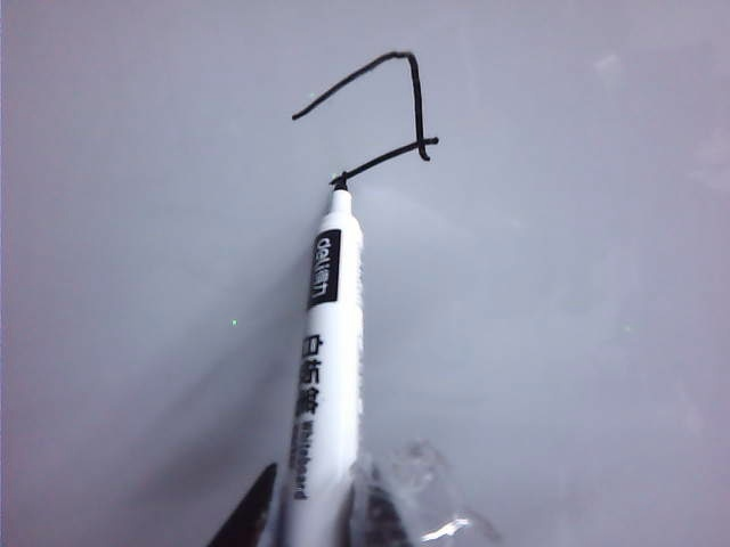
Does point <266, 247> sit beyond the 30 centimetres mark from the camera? no
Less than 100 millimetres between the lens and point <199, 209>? no
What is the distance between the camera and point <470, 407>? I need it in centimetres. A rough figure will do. approx. 19 centimetres
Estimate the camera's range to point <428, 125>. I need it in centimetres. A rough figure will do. approx. 16 centimetres
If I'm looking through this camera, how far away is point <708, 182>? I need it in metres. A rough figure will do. approx. 0.15 metres
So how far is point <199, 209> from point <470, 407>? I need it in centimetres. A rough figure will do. approx. 12 centimetres
